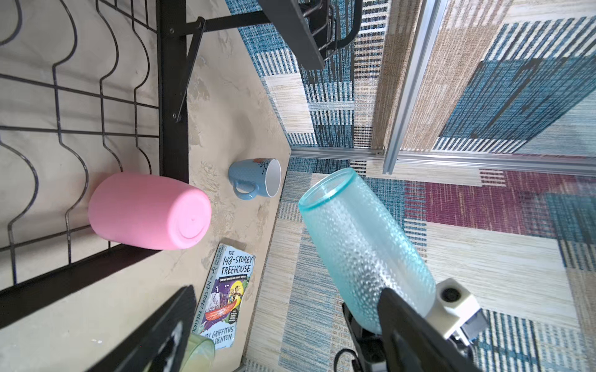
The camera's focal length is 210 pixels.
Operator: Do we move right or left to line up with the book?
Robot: Left, no doubt.
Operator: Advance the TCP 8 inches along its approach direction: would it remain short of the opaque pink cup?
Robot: no
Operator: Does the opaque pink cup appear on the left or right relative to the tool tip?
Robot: Hmm, left.
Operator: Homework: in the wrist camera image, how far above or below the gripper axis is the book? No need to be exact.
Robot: Just 13 inches down.
